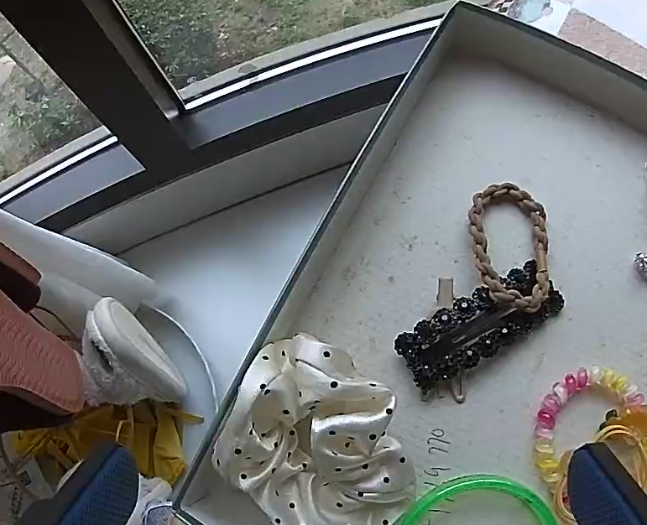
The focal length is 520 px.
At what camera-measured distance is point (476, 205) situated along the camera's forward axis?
0.804 ft

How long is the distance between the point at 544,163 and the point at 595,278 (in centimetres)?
6.7

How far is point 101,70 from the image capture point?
53.8 centimetres

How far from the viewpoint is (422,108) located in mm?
275

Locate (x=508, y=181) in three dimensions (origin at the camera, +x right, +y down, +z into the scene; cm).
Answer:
(9.5, -4.3, 25.5)

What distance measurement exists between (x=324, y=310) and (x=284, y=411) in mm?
62

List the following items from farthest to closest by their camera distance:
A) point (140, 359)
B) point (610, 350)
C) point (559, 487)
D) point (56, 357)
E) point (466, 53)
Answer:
point (140, 359) → point (56, 357) → point (466, 53) → point (610, 350) → point (559, 487)

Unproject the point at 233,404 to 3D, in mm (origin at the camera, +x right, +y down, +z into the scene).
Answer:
(-36, 56, 197)

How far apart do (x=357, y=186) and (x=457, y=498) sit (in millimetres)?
154

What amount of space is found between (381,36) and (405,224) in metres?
0.618

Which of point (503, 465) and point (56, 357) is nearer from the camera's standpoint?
point (503, 465)

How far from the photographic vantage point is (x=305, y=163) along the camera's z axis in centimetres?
87.2

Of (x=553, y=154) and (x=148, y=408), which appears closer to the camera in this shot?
(x=553, y=154)

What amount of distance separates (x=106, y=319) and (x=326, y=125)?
43.8 centimetres

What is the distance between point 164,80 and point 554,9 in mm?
562

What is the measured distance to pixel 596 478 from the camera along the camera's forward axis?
8.6 centimetres

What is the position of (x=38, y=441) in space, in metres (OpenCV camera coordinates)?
(-0.517, 0.310, 0.788)

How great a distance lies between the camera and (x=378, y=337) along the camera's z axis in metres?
0.242

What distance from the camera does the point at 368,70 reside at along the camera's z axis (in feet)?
2.444

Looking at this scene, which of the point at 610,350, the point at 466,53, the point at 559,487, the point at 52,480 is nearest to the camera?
the point at 559,487

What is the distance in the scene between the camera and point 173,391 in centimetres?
74.8

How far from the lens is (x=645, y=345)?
0.723 feet
